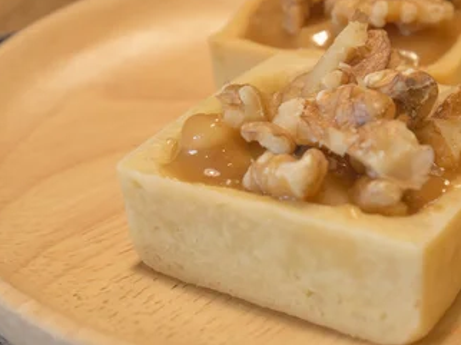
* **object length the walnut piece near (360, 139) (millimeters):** 26
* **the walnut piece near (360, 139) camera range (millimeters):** 222
